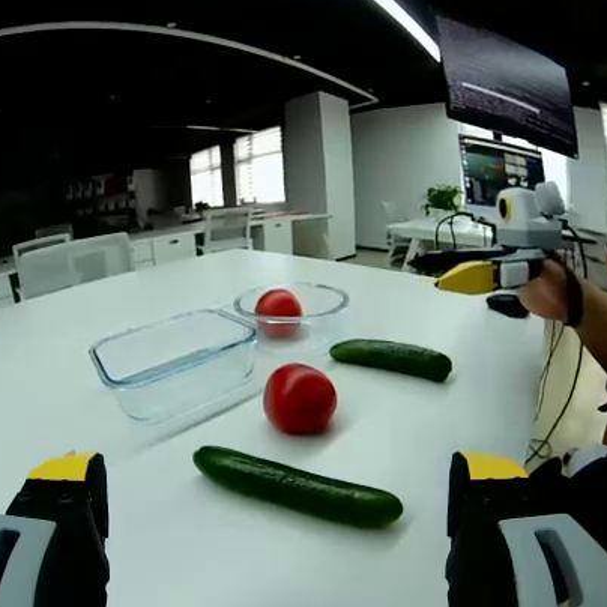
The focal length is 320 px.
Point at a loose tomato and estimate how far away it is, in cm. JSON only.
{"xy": [299, 400], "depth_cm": 26.6}
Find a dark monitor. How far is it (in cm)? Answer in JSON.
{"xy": [504, 83], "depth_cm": 55.6}
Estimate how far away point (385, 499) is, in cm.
17.0
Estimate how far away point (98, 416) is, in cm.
30.7
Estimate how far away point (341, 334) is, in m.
0.490
